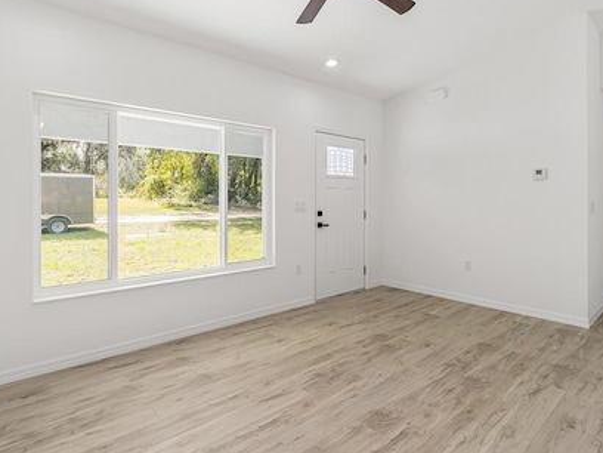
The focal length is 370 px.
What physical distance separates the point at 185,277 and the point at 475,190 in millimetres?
3510

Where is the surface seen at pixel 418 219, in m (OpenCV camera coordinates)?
(1.66, -0.11, 5.14)

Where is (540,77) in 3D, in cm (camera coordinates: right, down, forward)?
(262, -163, 386)

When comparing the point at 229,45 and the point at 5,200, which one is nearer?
the point at 5,200

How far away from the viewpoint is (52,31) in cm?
282

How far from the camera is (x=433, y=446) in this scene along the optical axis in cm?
202

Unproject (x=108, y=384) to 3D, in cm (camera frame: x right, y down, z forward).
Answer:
(-135, 109, 278)

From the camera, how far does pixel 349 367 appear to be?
2.96 metres

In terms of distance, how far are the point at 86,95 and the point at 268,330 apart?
2618 mm

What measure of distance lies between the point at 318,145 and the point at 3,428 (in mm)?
3777

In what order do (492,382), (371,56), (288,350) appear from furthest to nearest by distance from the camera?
1. (371,56)
2. (288,350)
3. (492,382)

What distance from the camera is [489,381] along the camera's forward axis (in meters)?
2.70

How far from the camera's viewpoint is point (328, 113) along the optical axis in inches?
187

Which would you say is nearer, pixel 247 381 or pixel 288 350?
pixel 247 381

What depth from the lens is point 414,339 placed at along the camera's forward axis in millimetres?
3494

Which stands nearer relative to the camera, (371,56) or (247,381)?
(247,381)

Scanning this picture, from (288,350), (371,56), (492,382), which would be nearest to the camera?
(492,382)

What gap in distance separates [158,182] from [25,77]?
1.26 meters

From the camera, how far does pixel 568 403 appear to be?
2.39 meters

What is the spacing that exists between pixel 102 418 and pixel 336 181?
3529 mm

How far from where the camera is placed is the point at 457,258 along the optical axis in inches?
187

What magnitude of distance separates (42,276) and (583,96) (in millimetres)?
5158

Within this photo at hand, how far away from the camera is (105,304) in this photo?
126 inches
